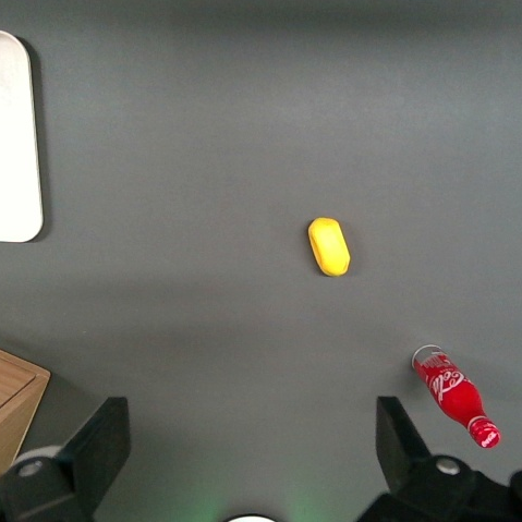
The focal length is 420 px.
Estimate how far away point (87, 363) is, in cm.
62.8
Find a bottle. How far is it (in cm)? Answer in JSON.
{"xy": [457, 396], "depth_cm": 50.6}
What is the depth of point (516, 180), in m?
0.575
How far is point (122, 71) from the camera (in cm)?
53.5
